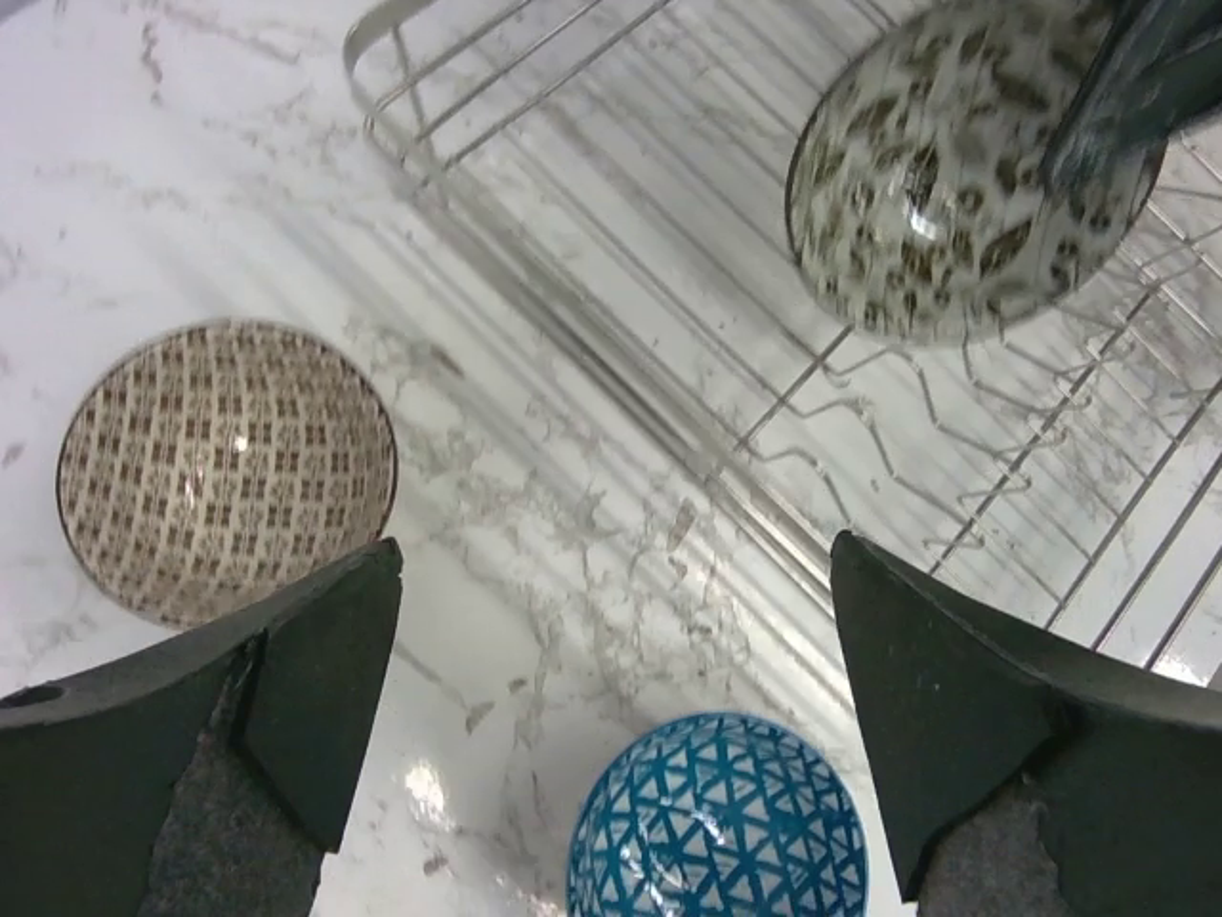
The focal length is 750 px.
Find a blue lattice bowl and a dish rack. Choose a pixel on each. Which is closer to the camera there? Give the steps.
Blue lattice bowl: pixel (718, 816), depth ≈ 26.5 cm
Dish rack: pixel (596, 148), depth ≈ 39.9 cm
Depths: 26.5 < 39.9
Closer: blue lattice bowl
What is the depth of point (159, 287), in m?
0.34
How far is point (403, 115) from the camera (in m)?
0.38
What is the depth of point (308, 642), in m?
0.11
